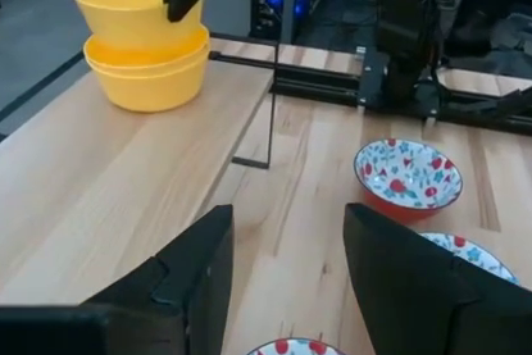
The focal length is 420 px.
claw alignment to the yellow mini bowl at [114, 60]: left by 5.3in / up by 0.3in
the yellow mini bowl at [114, 60] observed depth: 14.2in
